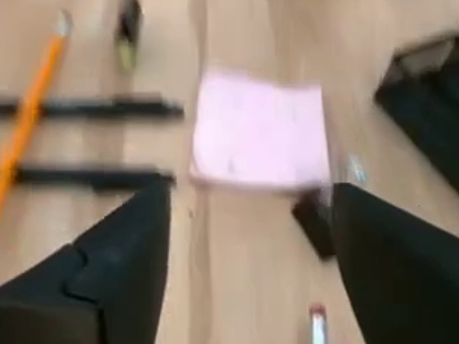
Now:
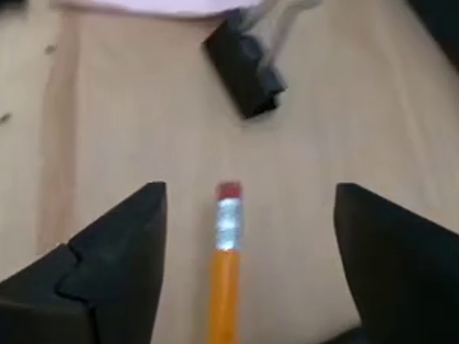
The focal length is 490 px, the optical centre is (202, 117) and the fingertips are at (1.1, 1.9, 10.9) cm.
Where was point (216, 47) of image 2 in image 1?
[302, 211]
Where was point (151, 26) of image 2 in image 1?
[256, 196]
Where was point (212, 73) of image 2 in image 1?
[300, 229]
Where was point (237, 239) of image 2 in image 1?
out of view
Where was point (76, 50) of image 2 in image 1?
[207, 215]
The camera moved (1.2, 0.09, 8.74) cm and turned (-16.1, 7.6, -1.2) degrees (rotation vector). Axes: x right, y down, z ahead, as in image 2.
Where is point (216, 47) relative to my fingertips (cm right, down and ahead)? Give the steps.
Match in image 1: (302, 211)
Lens distortion: small
Without the rotation = (302, 211) rotated by (16.1, -7.6, 1.2) degrees = (234, 73)
Parallax in y = 73 - 47 = 26 px
Pixels from centre = 73 - 117 = -44 px
Depth = (focal length · move down - pixels from centre · move ahead) / parallax = (490 · 0.09 - (-44) · 8.74) / 26 = (44.1 - (-384.56)) / 26 = 428.66 / 26 = 16.5 cm
Right of the camera = (x - centre x) · depth / focal length = (216 - 202) · 16.5 / 490 = 0.5 cm
Down from the camera = (y - centre y) · depth / focal length = (47 - 117) · 16.5 / 490 = -2.4 cm
Offset = (right, down, depth) - fingertips = (0.5, -2.4, 16.5) - (1.1, 1.9, 10.9) = (-0.6, -4.3, 5.6) cm
Would closing now pinch that exact spot? no
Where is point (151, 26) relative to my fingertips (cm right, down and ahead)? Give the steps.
Match in image 1: (256, 196)
Lens distortion: small
Without the rotation = (256, 196) rotated by (16.1, -7.6, 1.2) degrees = (190, 58)
Parallax in x = 190 - 151 = 39 px
Pixels from centre = 190 - 202 = -12 px
Depth = (focal length · move right - pixels from centre · move ahead) / parallax = (490 · 1.2 - (-12) · 8.74) / 39 = (588 - (-104.88)) / 39 = 692.88 / 39 = 17.8 cm
Right of the camera = (x - centre x) · depth / focal length = (151 - 202) · 17.8 / 490 = -1.9 cm
Down from the camera = (y - centre y) · depth / focal length = (26 - 117) · 17.8 / 490 = -3.3 cm
Offset = (right, down, depth) - fingertips = (-1.9, -3.3, 17.8) - (1.1, 1.9, 10.9) = (-3.0, -5.2, 6.9) cm
Would closing now pinch that exact spot? no
